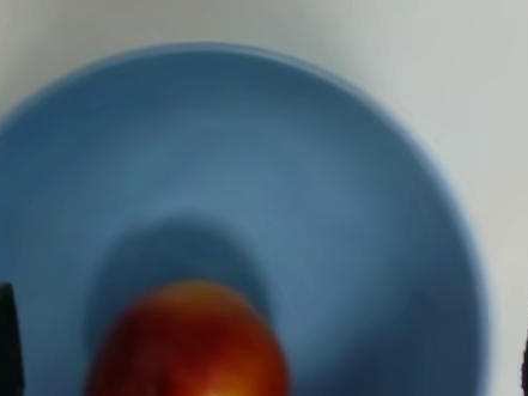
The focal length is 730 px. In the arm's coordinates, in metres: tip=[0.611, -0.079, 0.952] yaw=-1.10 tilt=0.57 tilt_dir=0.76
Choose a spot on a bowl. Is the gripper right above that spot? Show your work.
Bowl: pixel (380, 187)
Spot straight below the gripper: (333, 291)
Offset right in the picture ~ 0.020 m
Offset up in the picture ~ 0.041 m
Picture right, in the arm's axes = (cos(yaw), sin(yaw)) = (cos(-1.10), sin(-1.10)) = (0.454, -0.891)
Picture up, in the arm's axes = (-sin(yaw), cos(yaw)) = (0.891, 0.454)
Move = offset right * picture right + offset up * picture up = 0.020 * (0.454, -0.891) + 0.041 * (0.891, 0.454) = (0.046, 0.001) m
Target = tip + move = (0.611, -0.079) + (0.046, 0.001) = (0.657, -0.078) m
Distance to move = sqrt(0.046**2 + 0.001**2) = 0.046 m
Lined up (within 0.02 m)? 0.046 >= 0.02, so no
